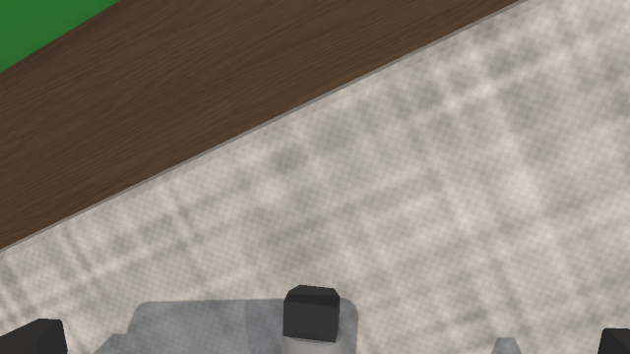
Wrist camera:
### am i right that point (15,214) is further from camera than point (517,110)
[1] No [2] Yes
[2] Yes

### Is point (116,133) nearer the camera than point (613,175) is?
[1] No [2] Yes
[1] No

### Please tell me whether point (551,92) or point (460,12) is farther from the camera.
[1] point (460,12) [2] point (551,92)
[1] point (460,12)

